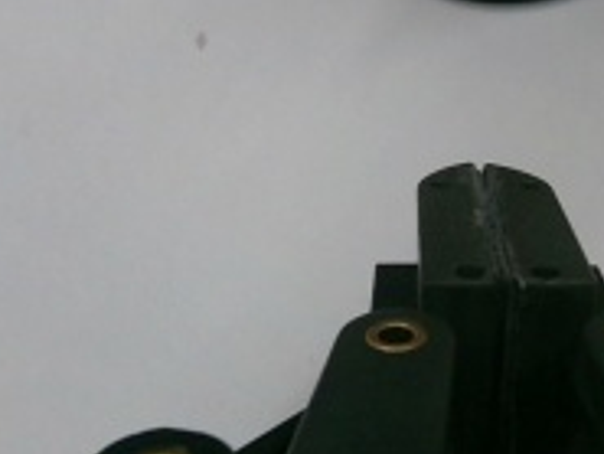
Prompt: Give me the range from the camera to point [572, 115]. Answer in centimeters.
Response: 17.2 cm

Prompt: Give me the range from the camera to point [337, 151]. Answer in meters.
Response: 0.189 m

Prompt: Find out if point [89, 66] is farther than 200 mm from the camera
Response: yes

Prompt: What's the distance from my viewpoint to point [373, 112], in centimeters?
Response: 19.3 cm

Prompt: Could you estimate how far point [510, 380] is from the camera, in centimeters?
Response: 8.2 cm

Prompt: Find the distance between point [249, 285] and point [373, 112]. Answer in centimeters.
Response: 5.8 cm

